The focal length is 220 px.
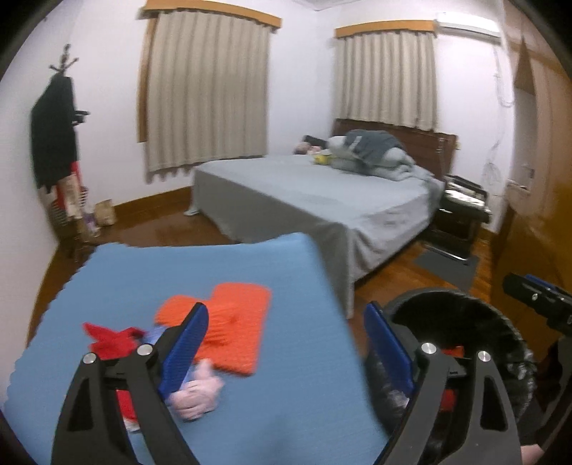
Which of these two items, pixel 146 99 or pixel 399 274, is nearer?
pixel 399 274

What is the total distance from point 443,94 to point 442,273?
2.019 metres

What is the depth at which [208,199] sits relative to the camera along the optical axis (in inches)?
69.77

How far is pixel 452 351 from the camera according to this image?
0.289 metres

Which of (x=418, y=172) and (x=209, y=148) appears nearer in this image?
(x=418, y=172)

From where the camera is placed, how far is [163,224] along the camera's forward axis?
5.961 feet

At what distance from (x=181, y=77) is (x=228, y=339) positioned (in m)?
2.548

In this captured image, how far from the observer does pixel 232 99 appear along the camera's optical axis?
2.141 meters

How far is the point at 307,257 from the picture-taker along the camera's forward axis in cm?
47.7

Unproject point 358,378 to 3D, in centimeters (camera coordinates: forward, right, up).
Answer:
(22.3, 8.9, -16.8)

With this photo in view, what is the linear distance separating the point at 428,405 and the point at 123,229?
2.341 meters

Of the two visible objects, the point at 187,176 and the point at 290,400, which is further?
the point at 187,176

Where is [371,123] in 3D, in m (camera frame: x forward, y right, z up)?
(2.361, 1.098, 1.538)

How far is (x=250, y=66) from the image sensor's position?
2.025m

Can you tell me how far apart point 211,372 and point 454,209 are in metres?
1.773

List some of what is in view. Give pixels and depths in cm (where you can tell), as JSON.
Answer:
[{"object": "coat rack", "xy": [53, 143]}, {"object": "blue table", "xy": [214, 264], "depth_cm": 42.9}, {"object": "red cloth", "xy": [111, 340], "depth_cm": 16.8}, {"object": "grey bed", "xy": [304, 185], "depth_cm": 118.6}, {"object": "bin", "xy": [447, 291], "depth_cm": 33.1}, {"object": "black side stand", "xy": [461, 214], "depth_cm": 123.9}]

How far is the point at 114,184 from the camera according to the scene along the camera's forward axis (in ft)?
5.701

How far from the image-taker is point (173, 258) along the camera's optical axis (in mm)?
440
